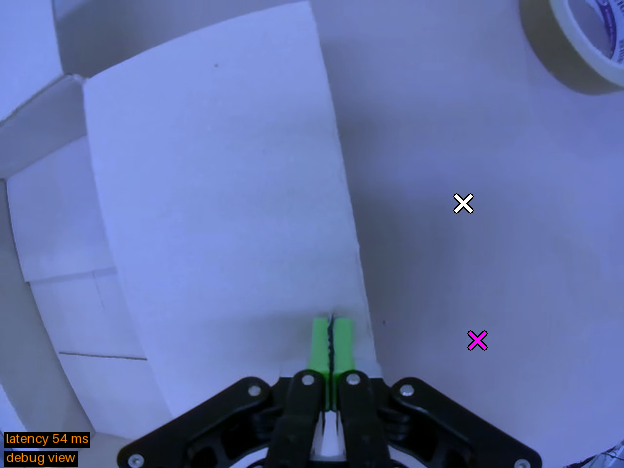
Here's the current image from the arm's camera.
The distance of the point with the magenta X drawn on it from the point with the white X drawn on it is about 0.112 meters.
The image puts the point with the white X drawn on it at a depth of 0.231 meters.
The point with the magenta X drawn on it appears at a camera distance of 0.252 meters.
